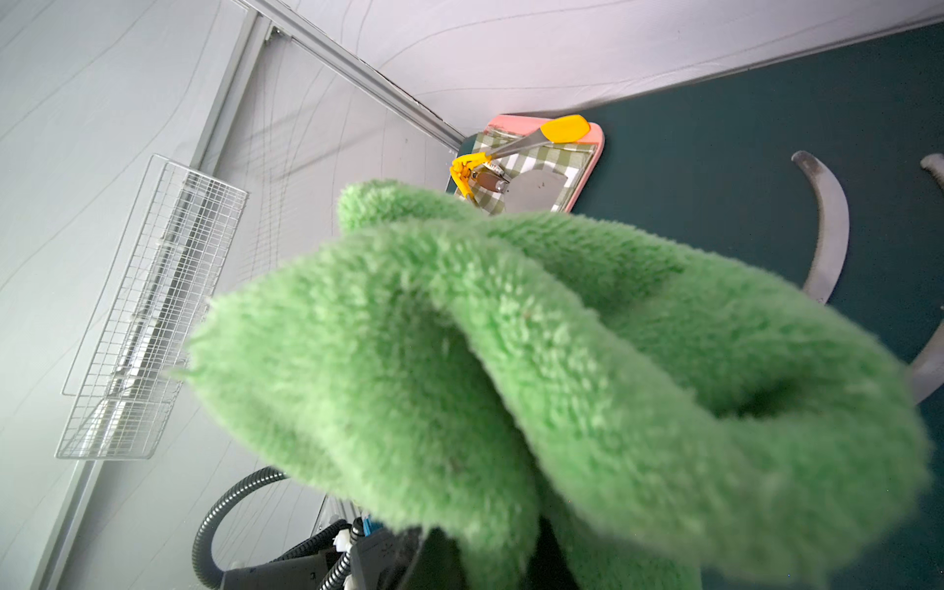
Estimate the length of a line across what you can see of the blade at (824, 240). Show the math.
Actual size ~ 10.5 cm
Endpoints: (817, 158), (829, 296)
Size in the image = sqrt((829 - 817)**2 + (296 - 158)**2) = 139 px
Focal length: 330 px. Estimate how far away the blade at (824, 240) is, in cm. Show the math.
Depth = focal length * actual size / size in the image = 330 * 10.5 / 139 = 24.9 cm
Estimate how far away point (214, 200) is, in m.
0.529
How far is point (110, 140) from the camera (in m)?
0.469
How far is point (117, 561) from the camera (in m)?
0.568
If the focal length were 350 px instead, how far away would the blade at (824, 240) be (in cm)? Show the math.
Depth = focal length * actual size / size in the image = 350 * 10.5 / 139 = 26.4 cm
